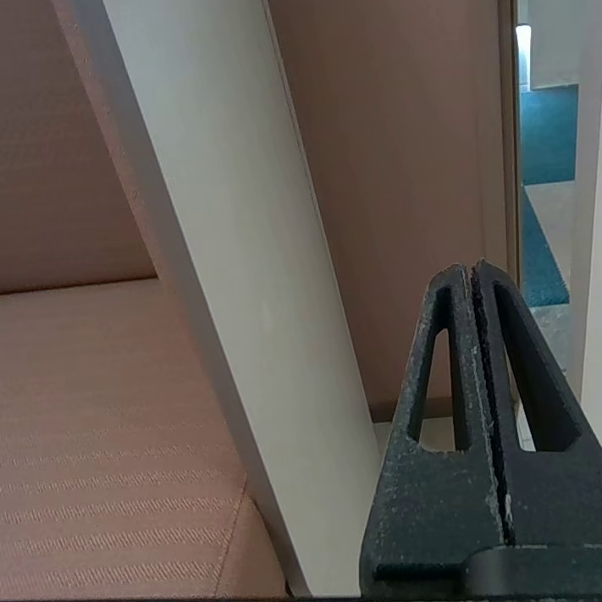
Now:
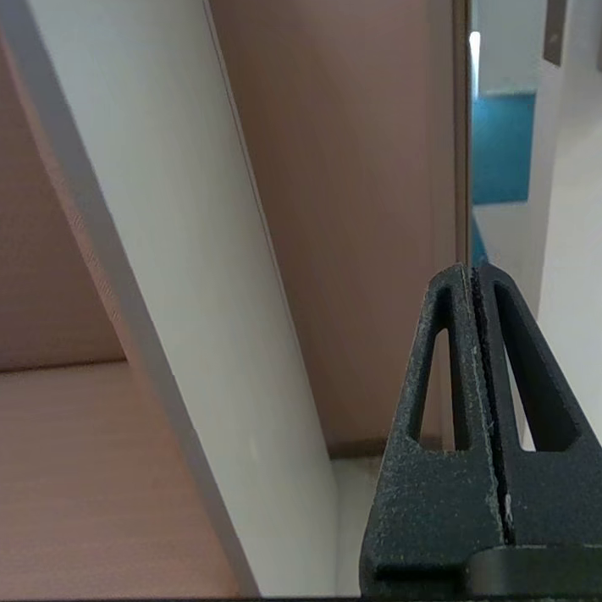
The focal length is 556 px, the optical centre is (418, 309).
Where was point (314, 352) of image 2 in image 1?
[353, 294]
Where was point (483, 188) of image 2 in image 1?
[533, 170]
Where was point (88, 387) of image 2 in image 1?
[112, 303]
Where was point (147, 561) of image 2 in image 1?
[150, 452]
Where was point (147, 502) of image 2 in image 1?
[158, 399]
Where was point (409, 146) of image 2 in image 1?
[453, 46]
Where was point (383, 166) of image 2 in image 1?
[426, 70]
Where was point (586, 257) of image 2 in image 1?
out of view
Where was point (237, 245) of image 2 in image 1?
[260, 112]
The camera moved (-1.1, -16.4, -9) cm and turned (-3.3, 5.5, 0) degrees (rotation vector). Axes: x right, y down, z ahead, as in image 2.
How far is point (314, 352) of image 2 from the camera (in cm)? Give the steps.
Match in image 1: (353, 294)
Lens distortion: small
With the camera's turn undone = (353, 294) rotated by (3.3, -5.5, 0) degrees = (298, 261)
Disparity in y = 261 - 352 = -91 px
Pixels from centre = 261 - 309 = -48 px
Depth = (focal length × move down - pixels from centre × move ahead) / disparity = (556 × (-16.4) - (-48) × (-9)) / (-91) = (-9118.4 - 432) / (-91) = -9550.4 / (-91) = 104.9 cm
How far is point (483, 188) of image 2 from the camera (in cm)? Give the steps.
Match in image 1: (533, 170)
Lens distortion: small
With the camera's turn undone = (533, 170) rotated by (3.3, -5.5, 0) degrees = (480, 138)
Disparity in y = 138 - 188 = -50 px
Pixels from centre = 138 - 309 = -171 px
Depth = (focal length × move down - pixels from centre × move ahead) / disparity = (556 × (-16.4) - (-171) × (-9)) / (-50) = (-9118.4 - 1539) / (-50) = -10657.4 / (-50) = 213.1 cm
